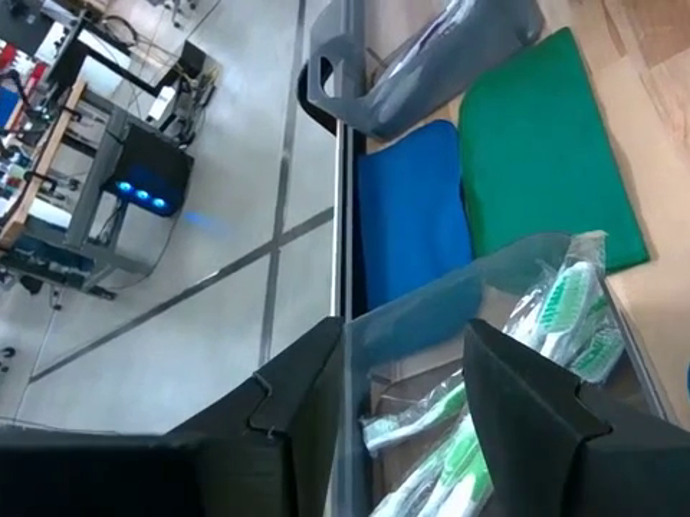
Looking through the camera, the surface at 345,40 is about 0.51 m away.
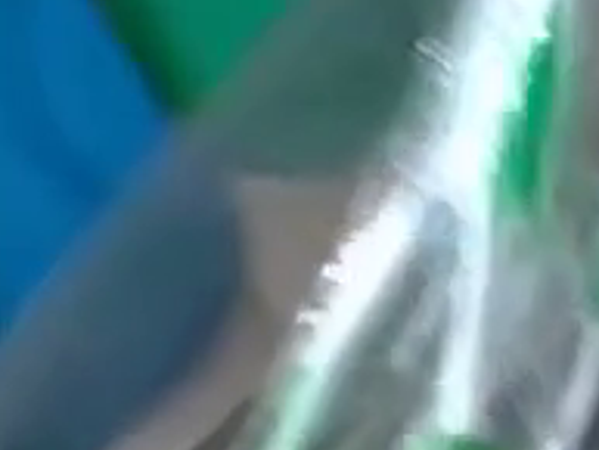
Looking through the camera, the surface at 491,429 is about 0.19 m away.
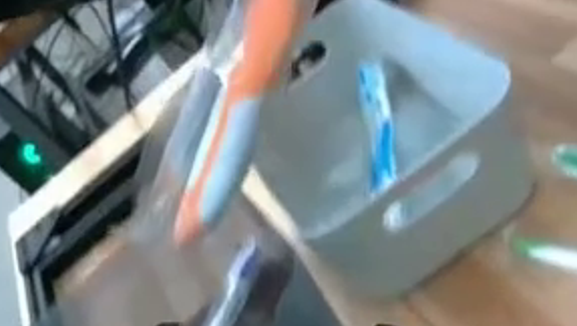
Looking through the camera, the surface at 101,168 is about 0.69 m away.
